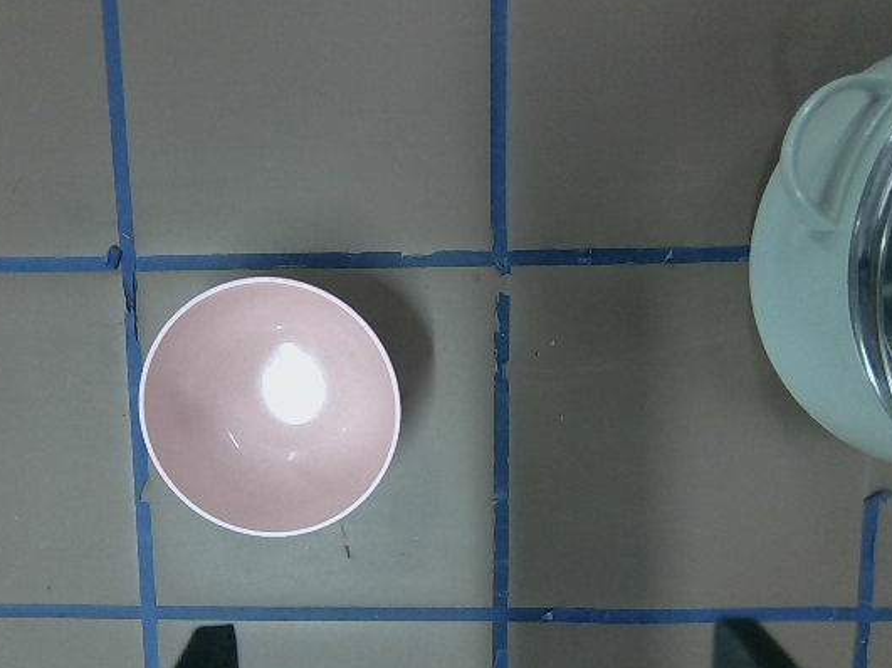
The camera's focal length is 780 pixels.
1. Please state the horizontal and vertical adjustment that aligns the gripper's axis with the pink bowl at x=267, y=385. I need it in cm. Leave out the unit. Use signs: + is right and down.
(-10.4, -0.7)
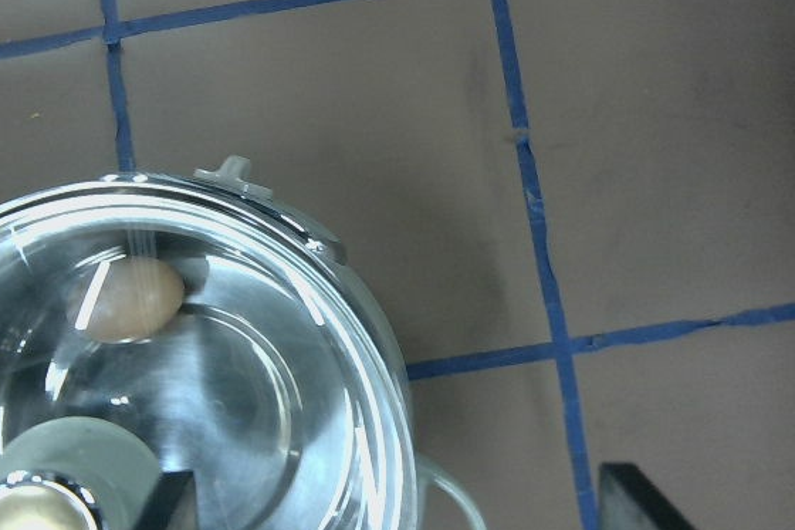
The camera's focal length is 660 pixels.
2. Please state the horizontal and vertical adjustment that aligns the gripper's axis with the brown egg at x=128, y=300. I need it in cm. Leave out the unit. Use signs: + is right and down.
(-12.1, -1.4)
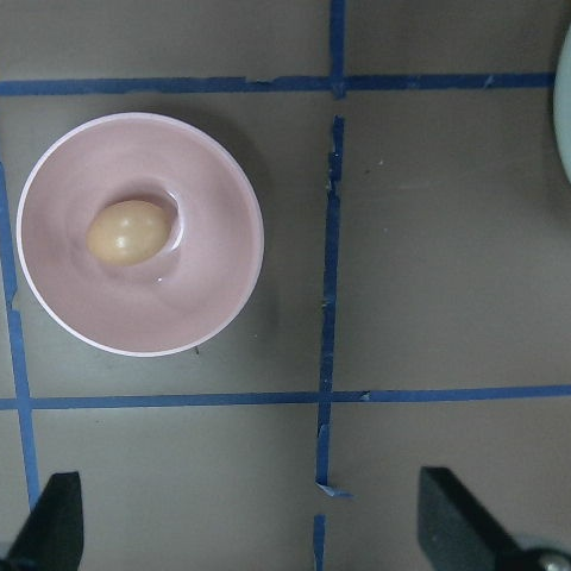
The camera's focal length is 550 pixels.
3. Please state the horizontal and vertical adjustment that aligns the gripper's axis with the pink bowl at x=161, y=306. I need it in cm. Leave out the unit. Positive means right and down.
(-4.1, -2.2)
